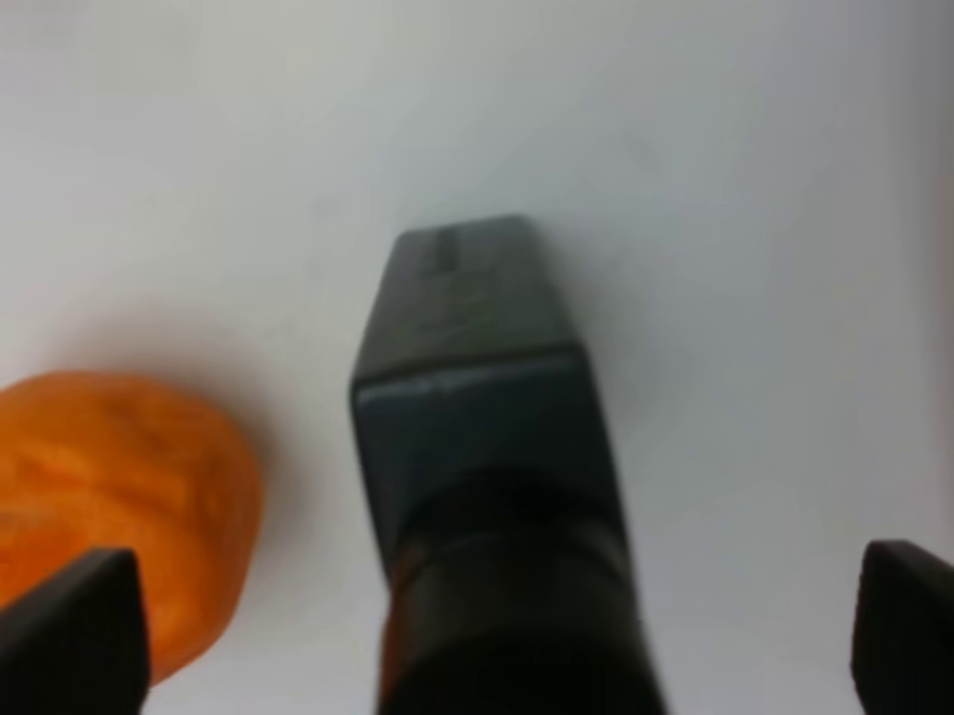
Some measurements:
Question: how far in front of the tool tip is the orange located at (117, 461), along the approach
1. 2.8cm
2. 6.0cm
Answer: 2

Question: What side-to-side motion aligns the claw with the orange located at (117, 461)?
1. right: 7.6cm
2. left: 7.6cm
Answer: 2

